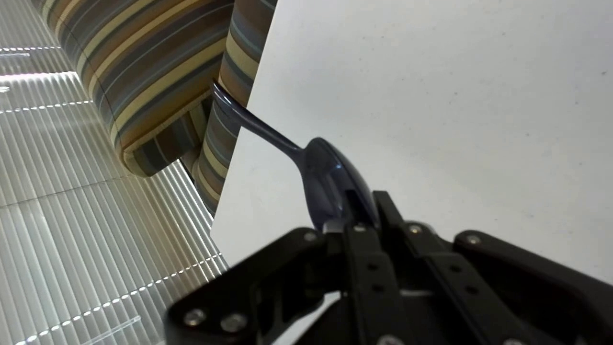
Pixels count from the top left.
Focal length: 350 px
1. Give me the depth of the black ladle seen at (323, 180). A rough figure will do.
Roughly 174 mm.
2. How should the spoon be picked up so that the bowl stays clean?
Grip it by the handle.
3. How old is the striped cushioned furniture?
I can't tell its age from the photo.
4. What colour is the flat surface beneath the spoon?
The surface is white.
